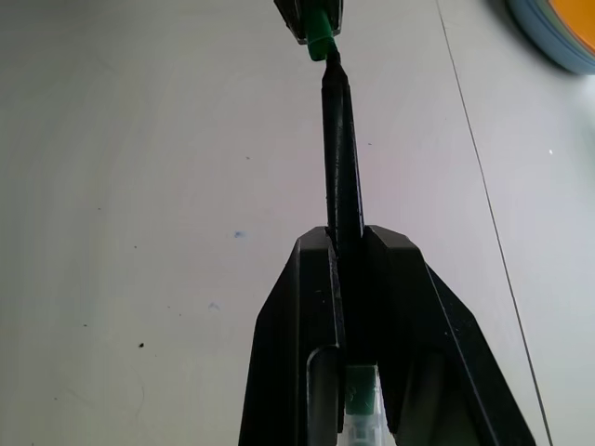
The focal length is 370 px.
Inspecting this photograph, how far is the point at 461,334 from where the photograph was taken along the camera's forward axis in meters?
0.06

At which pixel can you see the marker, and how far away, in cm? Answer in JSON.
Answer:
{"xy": [339, 150], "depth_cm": 9.6}

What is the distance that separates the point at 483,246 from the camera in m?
0.28

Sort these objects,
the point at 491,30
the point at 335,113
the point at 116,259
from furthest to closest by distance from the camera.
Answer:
1. the point at 491,30
2. the point at 116,259
3. the point at 335,113

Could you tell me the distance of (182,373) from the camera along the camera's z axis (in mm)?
158

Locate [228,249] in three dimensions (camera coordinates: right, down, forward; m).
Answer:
(-0.034, 0.014, 0.192)

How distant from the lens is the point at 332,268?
0.236 feet

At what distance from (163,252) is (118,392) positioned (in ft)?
0.21

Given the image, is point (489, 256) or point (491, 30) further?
point (491, 30)

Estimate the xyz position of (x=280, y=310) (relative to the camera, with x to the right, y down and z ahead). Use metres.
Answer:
(-0.002, 0.016, 0.066)

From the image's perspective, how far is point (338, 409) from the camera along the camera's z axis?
0.210 feet

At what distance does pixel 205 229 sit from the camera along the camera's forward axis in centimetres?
19.1

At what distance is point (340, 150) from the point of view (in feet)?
0.32

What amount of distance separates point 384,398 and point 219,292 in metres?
0.12

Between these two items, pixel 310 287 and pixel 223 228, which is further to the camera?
pixel 223 228

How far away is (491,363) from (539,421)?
232 millimetres

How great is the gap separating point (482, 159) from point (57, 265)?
1.085ft

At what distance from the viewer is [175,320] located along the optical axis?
0.547 ft
